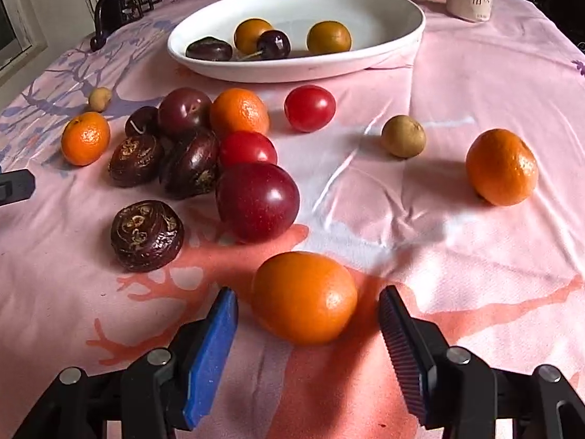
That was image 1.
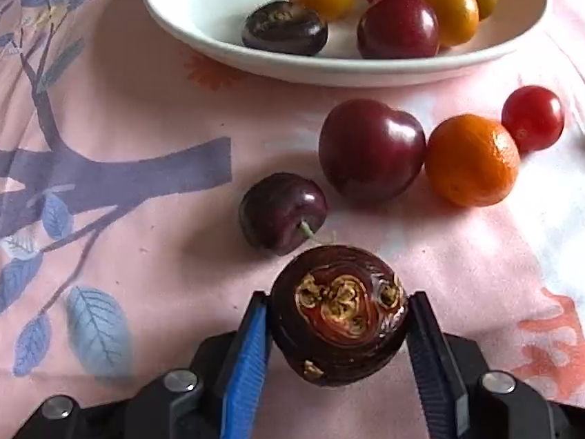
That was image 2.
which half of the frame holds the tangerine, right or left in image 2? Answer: right
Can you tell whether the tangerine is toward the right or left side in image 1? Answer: left
